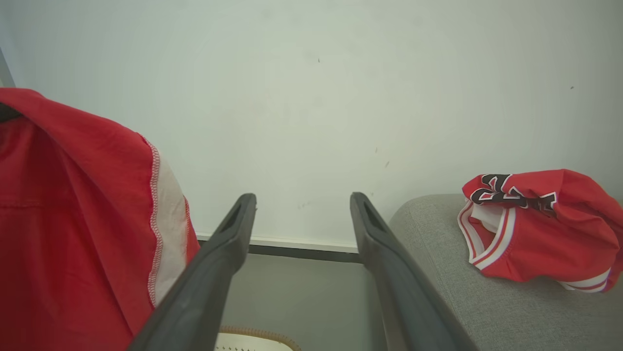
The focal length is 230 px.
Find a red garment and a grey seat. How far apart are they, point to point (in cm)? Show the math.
Red garment: at (541, 217), depth: about 25.2 cm
Grey seat: at (518, 316), depth: about 23.9 cm
Gap in the image plane: about 11.1 cm
Depth gap = 25.2 - 23.9 = 1.3 cm
Straight-line distance = sqrt(gap in the image plane^2 + depth gap^2) = sqrt(11.1^2 + 1.3^2) = 11.2 cm
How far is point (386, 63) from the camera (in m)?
0.511
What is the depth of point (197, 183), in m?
0.718
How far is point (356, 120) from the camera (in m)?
0.573
